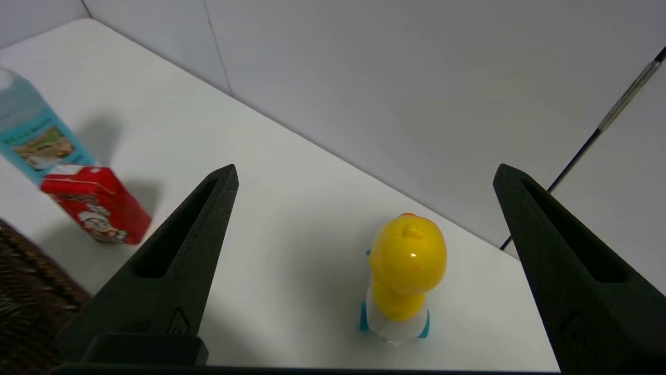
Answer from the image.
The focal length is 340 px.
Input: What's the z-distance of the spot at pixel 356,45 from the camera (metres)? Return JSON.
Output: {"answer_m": 0.30}
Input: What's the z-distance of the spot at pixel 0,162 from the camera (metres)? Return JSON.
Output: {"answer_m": 0.41}
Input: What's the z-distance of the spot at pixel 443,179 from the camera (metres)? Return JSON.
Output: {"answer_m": 0.34}
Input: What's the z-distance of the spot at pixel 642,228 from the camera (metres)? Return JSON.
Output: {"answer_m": 0.25}
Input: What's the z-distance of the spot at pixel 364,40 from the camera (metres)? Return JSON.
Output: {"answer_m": 0.30}
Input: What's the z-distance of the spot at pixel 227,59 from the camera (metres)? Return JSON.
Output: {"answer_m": 0.44}
